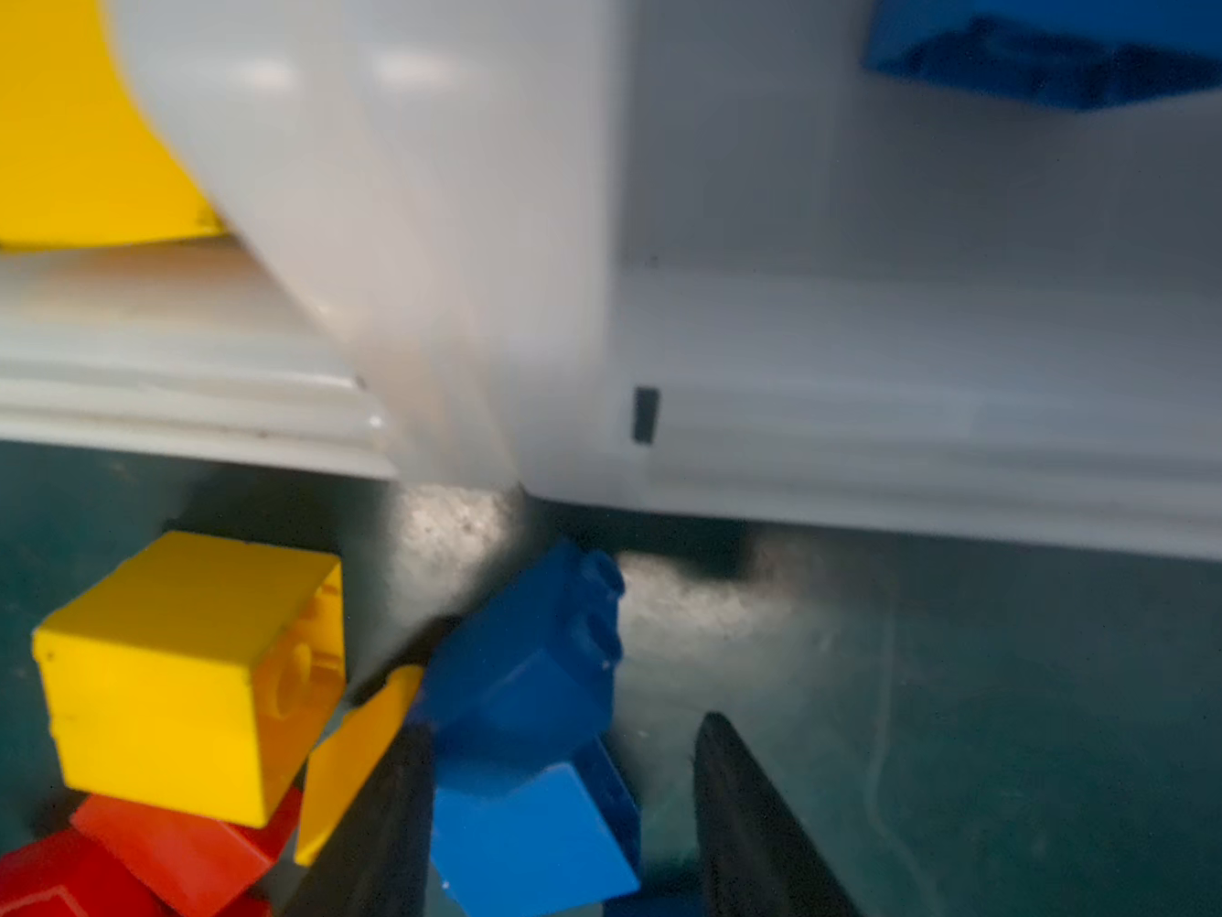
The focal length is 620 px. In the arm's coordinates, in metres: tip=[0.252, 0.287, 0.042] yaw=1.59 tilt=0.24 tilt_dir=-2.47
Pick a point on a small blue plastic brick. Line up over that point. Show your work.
Small blue plastic brick: at (530, 832)
Spot straight below the gripper: (545, 741)
Offset right in the picture ≈ -0.005 m
Offset up in the picture ≈ -0.033 m
Picture right, in the arm's axes = (cos(yaw), sin(yaw)) = (cos(1.59), sin(1.59)) = (-0.019, 1.000)
Picture up, in the arm's axes = (-sin(yaw), cos(yaw)) = (-1.000, -0.019)
Move = offset right * picture right + offset up * picture up = -0.005 * (-0.019, 1.000) + (-0.033) * (-1.000, -0.019) = (0.033, -0.004) m
Target = tip + move = (0.252, 0.287) + (0.033, -0.004) = (0.285, 0.283) m
Length of the move = sqrt(0.033^2 + (-0.004)^2) = 0.033 m
Lined up before the move (within 0.02 m)? 0.033 >= 0.02, so no
